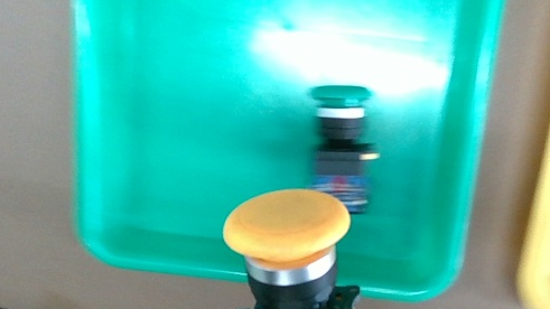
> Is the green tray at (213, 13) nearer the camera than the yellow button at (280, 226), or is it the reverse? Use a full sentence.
Depth-wise, of the green tray at (213, 13) and the yellow button at (280, 226), the nearer is the yellow button.
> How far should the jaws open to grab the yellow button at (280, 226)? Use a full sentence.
The true width of the yellow button at (280, 226) is 3.9 cm.
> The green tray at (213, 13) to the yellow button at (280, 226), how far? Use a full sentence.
The vector from the green tray at (213, 13) to the yellow button at (280, 226) has a length of 19.7 cm.
